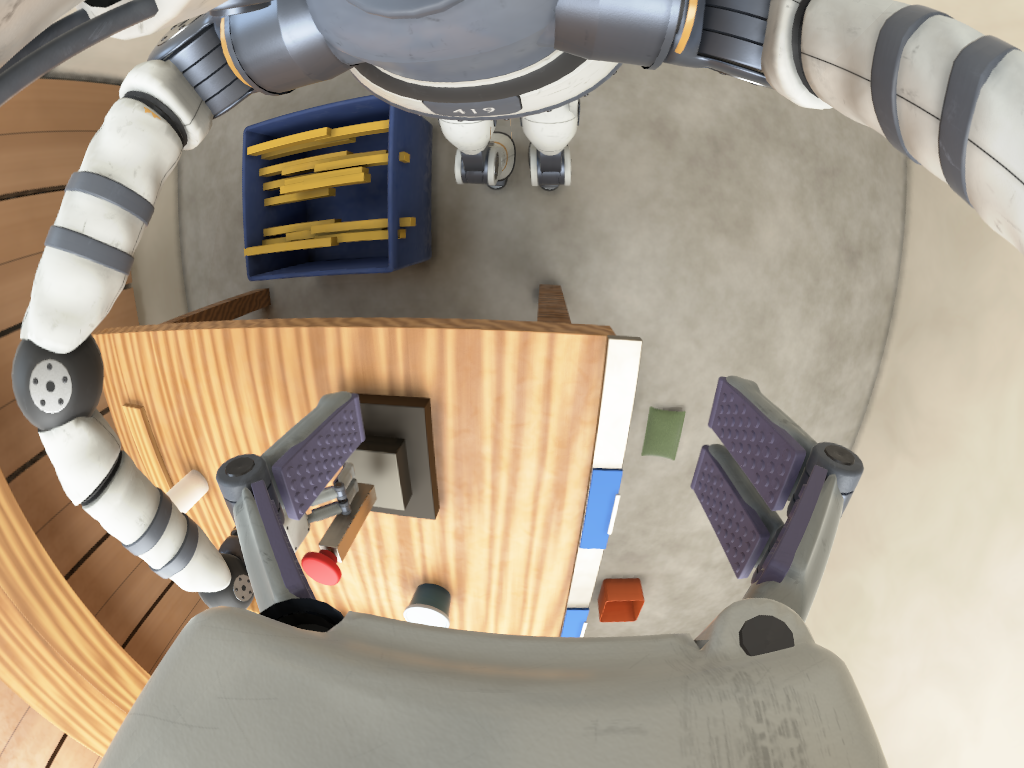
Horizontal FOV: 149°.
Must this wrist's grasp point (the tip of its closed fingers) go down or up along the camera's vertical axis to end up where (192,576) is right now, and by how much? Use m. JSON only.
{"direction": "down", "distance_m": 0.164}

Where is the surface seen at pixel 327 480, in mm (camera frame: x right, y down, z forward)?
(-57, 30, 109)

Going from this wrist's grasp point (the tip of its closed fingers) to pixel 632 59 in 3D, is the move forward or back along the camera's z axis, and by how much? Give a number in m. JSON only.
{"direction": "forward", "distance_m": 0.061}

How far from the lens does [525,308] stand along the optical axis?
131.2 centimetres

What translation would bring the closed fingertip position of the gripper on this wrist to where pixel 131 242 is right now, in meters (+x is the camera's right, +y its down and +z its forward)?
(-0.290, -0.120, 0.052)

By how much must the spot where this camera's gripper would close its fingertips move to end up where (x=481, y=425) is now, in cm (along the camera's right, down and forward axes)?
(-5.4, 5.0, 47.5)

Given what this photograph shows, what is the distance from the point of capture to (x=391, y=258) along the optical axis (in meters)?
0.924

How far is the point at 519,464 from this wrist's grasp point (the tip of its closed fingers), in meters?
0.511

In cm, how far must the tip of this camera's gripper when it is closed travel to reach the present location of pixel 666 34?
23.8

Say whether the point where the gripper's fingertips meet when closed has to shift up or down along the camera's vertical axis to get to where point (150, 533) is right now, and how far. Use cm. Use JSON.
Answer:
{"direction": "down", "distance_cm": 11.1}

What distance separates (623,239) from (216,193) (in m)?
1.643

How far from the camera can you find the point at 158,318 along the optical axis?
1220mm

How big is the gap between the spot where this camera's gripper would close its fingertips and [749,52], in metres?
0.267

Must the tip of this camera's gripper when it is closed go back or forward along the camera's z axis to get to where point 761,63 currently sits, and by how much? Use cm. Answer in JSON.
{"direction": "forward", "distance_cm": 2.4}

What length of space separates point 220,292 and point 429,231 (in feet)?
3.354

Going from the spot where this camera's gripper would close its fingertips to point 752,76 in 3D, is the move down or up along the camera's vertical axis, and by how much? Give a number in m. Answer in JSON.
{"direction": "up", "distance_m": 0.218}

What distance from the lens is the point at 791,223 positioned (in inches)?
43.05

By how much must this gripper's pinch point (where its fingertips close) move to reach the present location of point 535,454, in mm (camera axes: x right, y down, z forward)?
(30, 98, 488)

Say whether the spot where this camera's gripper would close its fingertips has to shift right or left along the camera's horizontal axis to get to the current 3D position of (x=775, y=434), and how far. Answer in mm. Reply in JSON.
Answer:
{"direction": "right", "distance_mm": 59}

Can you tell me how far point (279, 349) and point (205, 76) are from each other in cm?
47.4
